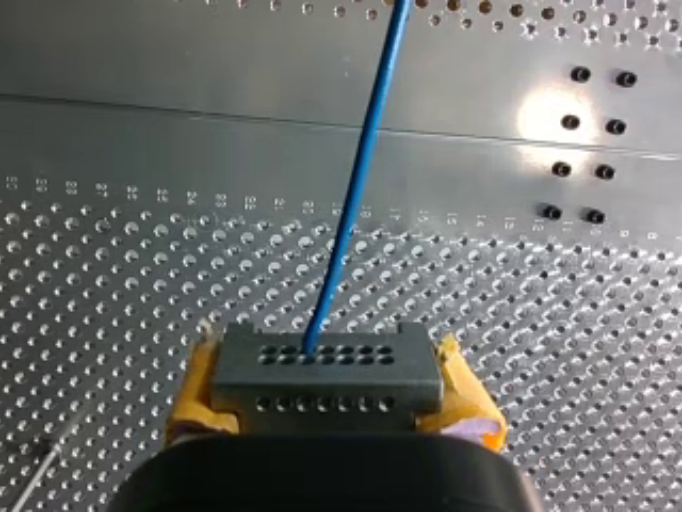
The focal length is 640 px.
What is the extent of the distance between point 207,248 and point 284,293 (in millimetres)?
63

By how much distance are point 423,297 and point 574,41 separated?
0.19m

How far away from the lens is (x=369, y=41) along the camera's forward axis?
411mm

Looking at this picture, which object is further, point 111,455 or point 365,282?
point 111,455

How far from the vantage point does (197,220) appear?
439mm

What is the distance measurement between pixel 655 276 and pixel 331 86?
0.26m

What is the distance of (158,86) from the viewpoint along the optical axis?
0.41 meters

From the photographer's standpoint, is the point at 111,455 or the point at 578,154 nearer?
the point at 578,154

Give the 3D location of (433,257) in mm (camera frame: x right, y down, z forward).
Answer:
(65, 1, 453)

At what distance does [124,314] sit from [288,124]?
17.9cm

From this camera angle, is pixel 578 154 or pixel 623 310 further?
pixel 623 310

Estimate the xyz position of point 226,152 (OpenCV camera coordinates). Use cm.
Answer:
(-7.6, -6.9, 42.6)

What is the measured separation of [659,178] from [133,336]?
0.38 meters

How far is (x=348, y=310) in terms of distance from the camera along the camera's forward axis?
0.46 metres

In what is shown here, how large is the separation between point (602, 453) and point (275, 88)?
36.8cm

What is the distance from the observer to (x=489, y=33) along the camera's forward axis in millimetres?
413

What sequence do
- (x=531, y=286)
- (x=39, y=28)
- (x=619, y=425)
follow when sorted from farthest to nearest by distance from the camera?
1. (x=619, y=425)
2. (x=531, y=286)
3. (x=39, y=28)

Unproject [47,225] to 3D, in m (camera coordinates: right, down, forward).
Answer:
(-0.201, -0.021, 0.434)

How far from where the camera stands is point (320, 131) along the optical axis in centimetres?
42.5

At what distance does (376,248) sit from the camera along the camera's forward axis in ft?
1.48

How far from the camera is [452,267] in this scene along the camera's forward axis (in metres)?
0.46

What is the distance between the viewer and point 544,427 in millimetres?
496

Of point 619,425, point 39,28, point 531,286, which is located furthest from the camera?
point 619,425
